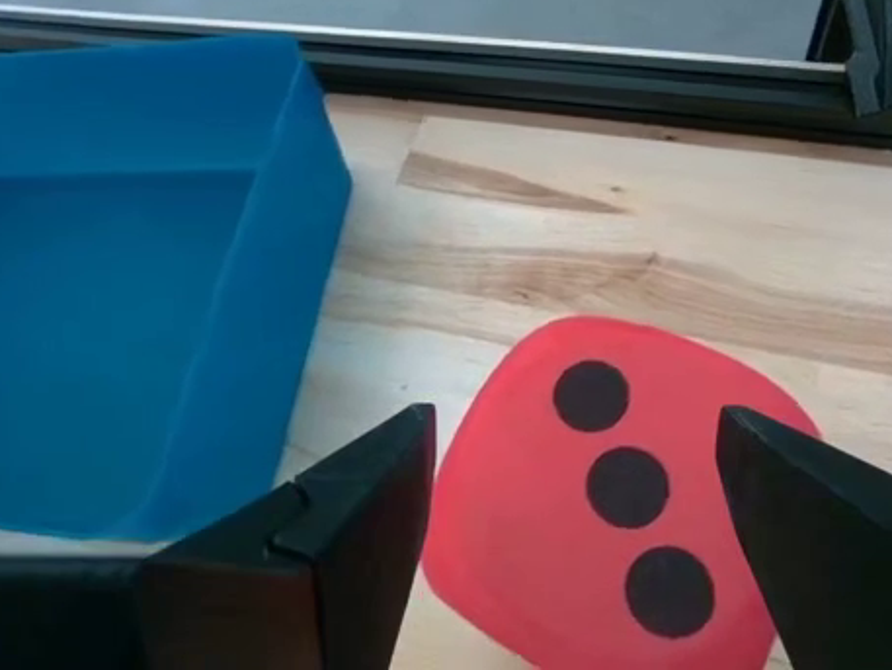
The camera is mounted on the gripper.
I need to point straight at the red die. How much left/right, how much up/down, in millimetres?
Right by 3 mm, then down by 37 mm.
